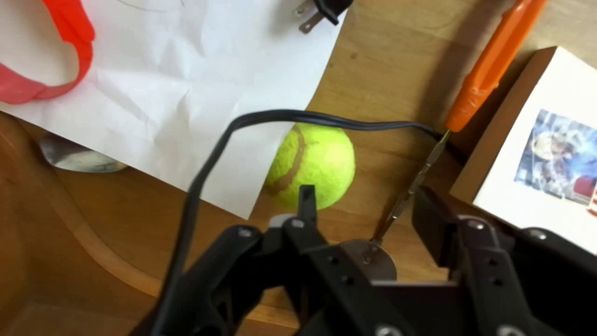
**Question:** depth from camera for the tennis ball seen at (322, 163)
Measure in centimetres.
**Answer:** 19.7 centimetres

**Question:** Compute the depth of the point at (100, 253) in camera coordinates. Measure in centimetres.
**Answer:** 30.9 centimetres

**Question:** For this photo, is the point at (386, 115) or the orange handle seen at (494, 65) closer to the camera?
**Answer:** the orange handle seen at (494, 65)

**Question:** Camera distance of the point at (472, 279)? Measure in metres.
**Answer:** 0.088 metres

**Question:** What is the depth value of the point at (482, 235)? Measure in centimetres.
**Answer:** 11.6 centimetres

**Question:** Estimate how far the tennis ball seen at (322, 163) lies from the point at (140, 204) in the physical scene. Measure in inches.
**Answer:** 7.0 inches

